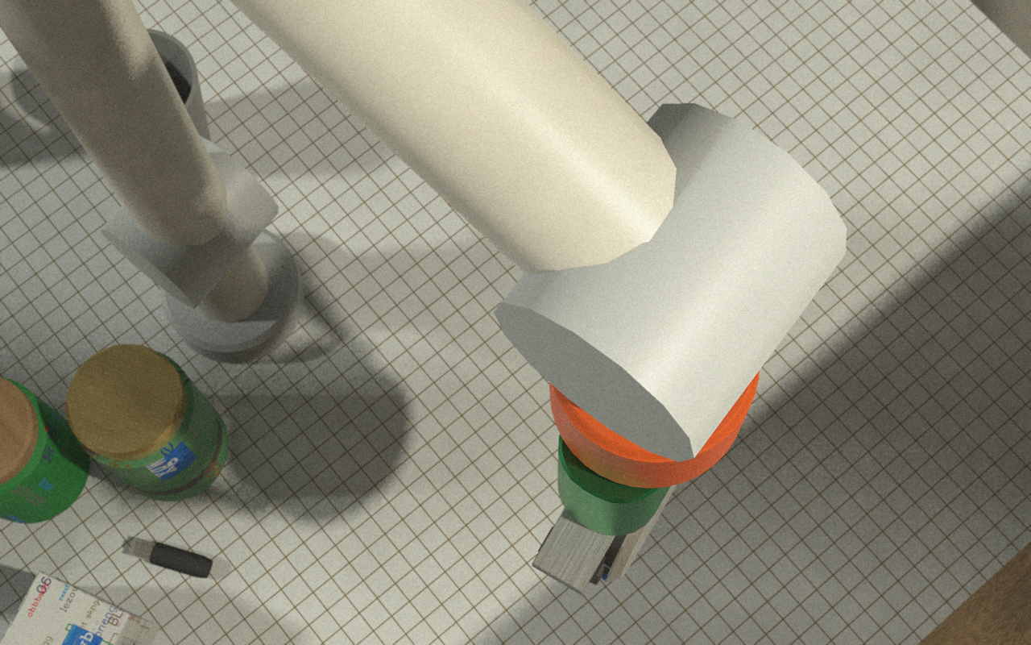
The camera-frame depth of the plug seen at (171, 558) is 95.0cm.
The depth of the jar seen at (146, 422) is 84.9cm.
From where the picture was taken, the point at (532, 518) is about 96.8cm away.
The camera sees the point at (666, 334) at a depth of 38.8cm.
